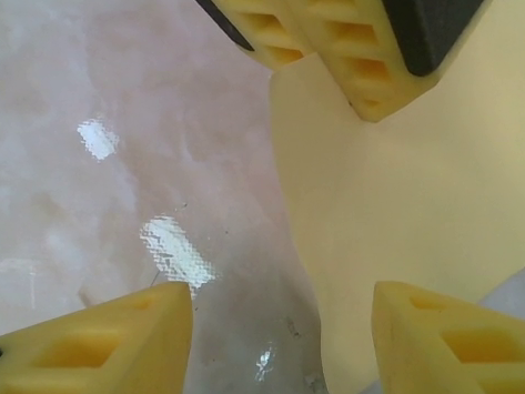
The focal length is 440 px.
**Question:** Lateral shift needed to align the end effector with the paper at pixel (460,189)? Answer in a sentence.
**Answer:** The side-to-side move that centers the gripper on the paper at pixel (460,189) is 0.06 m right.

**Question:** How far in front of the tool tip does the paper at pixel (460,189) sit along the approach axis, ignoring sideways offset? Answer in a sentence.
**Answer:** Looking down the gripper's axis, the fingertips are behind the paper at pixel (460,189) by 0.06 m.

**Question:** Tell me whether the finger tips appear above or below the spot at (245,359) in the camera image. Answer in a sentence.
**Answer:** In the camera image, the finger tips are above the spot at (245,359).

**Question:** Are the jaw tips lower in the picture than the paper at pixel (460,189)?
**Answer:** Yes.

